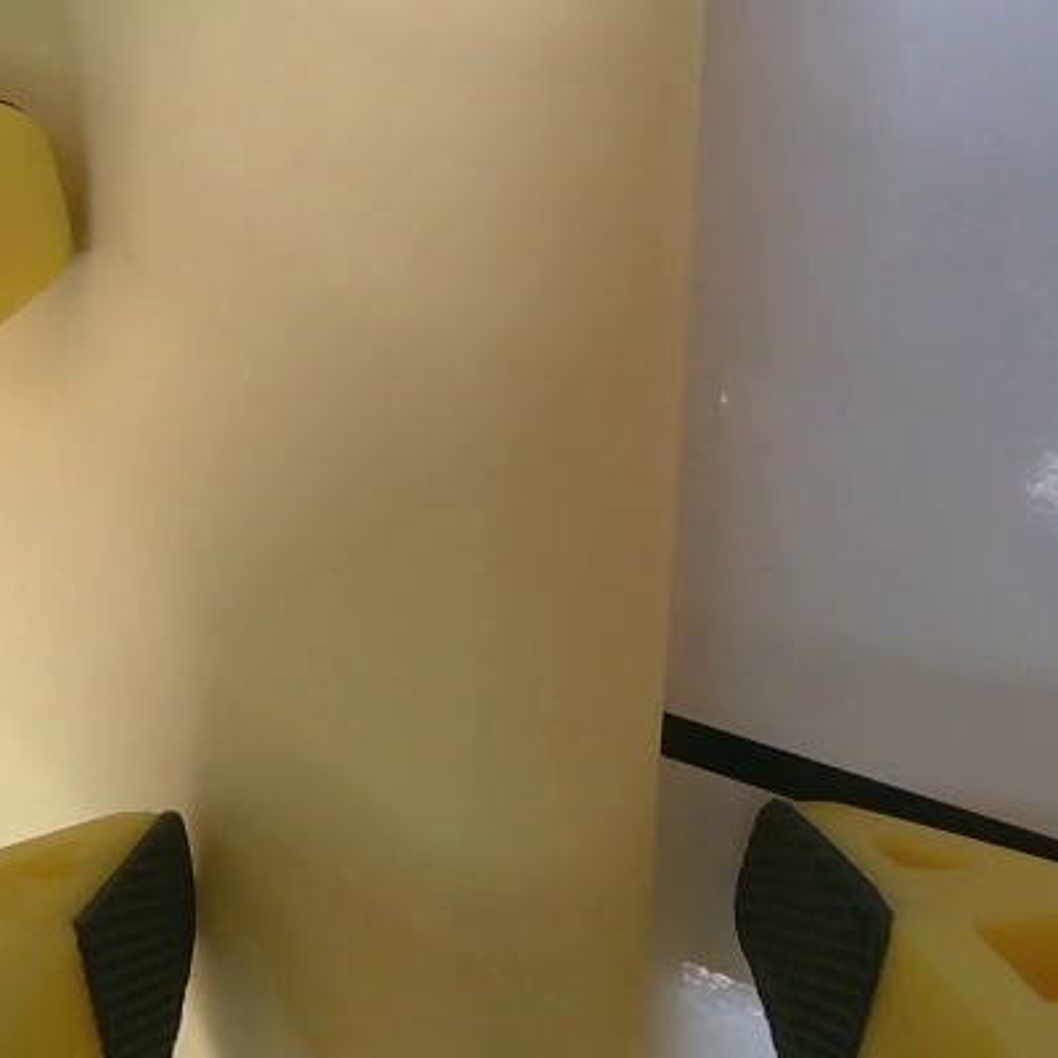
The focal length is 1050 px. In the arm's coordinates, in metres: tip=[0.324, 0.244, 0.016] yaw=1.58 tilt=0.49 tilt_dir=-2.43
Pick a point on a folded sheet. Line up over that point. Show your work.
Folded sheet: at (321, 361)
Spot straight below the gripper: (477, 862)
Offset right in the picture ≈ -0.013 m
Offset up in the picture ≈ 0.044 m
Picture right, in the arm's axes = (cos(yaw), sin(yaw)) = (cos(1.58), sin(1.58)) = (-0.009, 1.000)
Picture up, in the arm's axes = (-sin(yaw), cos(yaw)) = (-1.000, -0.009)
Move = offset right × picture right + offset up × picture up = -0.013 × (-0.009, 1.000) + 0.044 × (-1.000, -0.009) = (-0.044, -0.013) m
New position = tip + move = (0.324, 0.244) + (-0.044, -0.013) = (0.280, 0.231) m
Length of the move = √((-0.044)² + (-0.013)²) = 0.046 m
Lined up to begin with (within 0.02 m)? 0.046 ≥ 0.02, so no
